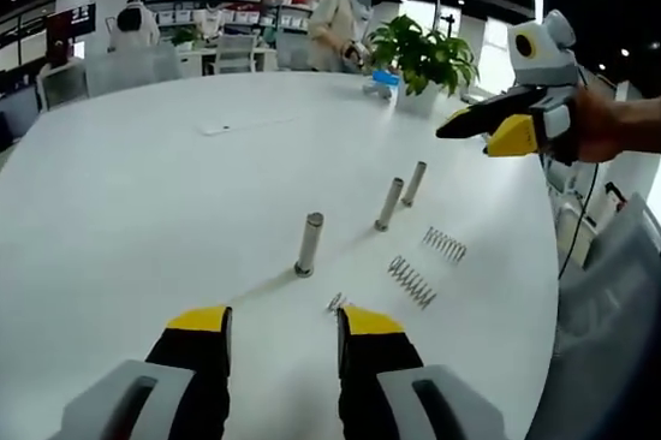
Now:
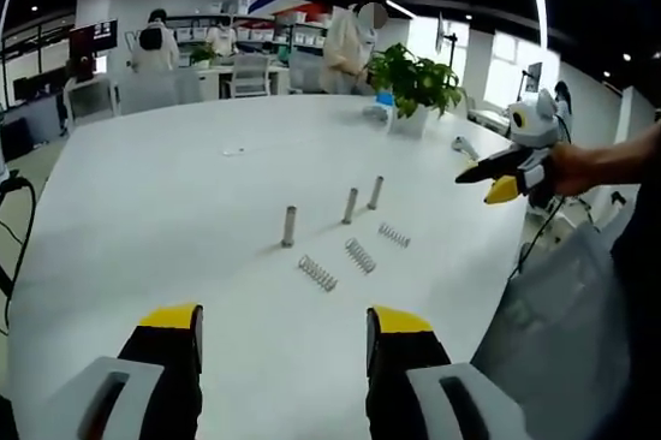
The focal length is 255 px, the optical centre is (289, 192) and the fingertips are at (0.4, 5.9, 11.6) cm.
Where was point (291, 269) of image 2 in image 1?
[318, 313]
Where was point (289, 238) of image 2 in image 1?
[307, 262]
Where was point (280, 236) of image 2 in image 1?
[294, 256]
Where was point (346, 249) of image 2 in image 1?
[391, 272]
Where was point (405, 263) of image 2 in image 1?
[468, 286]
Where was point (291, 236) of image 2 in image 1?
[311, 259]
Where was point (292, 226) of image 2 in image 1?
[314, 246]
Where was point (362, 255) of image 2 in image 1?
[413, 279]
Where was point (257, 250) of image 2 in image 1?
[263, 281]
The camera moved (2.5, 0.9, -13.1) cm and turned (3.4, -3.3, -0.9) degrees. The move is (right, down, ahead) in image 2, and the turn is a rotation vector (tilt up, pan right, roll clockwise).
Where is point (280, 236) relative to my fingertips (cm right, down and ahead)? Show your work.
In image 1: (294, 256)
Lens distortion: small
Without the rotation = (294, 256) rotated by (-3.4, 3.3, 0.9) degrees = (308, 273)
Disparity in y = 273 - 236 = 37 px
Pixels from centre = 273 - 192 = 81 px
Depth = (focal length · move down - pixels from centre · move ahead) / disparity = (255 · 0.9 - 81 · (-13.1)) / 37 = (229.5 - (-1061.1)) / 37 = 1290.6 / 37 = 34.9 cm
Right of the camera = (x - centre x) · depth / focal length = (280 - 289) · 34.9 / 255 = -1.2 cm
Down from the camera = (y - centre y) · depth / focal length = (236 - 192) · 34.9 / 255 = 6.0 cm
From the fingertips = (right, down, depth) - fingertips = (-1.2, 6.0, 34.9) - (0.4, 5.9, 11.6) = (-1.6, 0.1, 23.3) cm
Is that point where the fingertips would close? no
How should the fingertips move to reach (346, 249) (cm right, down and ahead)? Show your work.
In image 1: (391, 272)
Lens distortion: too large to triangulate
Depth by eye ≈ 32.9 cm
Right of the camera ≈ 7.7 cm
Down from the camera ≈ 7.6 cm
From the fingertips = (right, down, depth) - fingertips = (7.7, 7.6, 32.9) - (0.4, 5.9, 11.6) = (7.3, 1.7, 21.3) cm
Is that point where the fingertips would close? no
